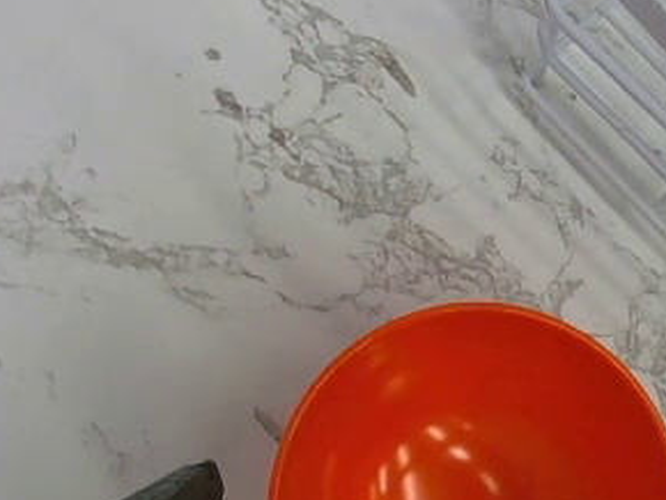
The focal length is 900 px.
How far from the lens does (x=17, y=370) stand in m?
0.284

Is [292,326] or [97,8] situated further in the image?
[97,8]

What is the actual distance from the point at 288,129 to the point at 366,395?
0.107 meters

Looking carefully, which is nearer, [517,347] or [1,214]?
[517,347]

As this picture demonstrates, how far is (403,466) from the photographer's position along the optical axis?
0.256 metres

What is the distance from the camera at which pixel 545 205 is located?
314 millimetres

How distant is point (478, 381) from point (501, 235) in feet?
0.232

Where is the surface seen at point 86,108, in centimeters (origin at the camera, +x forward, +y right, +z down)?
(31.0, -7.7, -4.4)

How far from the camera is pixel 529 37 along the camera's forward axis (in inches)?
13.12

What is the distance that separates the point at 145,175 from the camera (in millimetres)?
305

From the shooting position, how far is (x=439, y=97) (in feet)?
1.059

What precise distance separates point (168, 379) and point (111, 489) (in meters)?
0.037

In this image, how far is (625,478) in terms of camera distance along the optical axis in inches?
9.57

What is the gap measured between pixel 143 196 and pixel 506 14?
0.144 metres

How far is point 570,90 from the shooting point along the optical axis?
329 millimetres

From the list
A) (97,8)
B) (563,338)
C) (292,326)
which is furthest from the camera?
(97,8)

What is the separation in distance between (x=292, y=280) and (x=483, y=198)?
0.072 metres

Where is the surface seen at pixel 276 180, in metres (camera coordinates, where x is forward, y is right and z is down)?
(0.308, -0.017, -0.022)

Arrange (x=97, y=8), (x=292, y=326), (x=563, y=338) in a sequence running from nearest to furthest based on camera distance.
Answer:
(x=563, y=338), (x=292, y=326), (x=97, y=8)

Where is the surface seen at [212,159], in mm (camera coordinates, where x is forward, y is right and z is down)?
(309, -38, -29)

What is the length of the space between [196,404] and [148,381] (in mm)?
16

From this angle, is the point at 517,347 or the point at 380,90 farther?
the point at 380,90

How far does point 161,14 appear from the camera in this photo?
32.2 centimetres
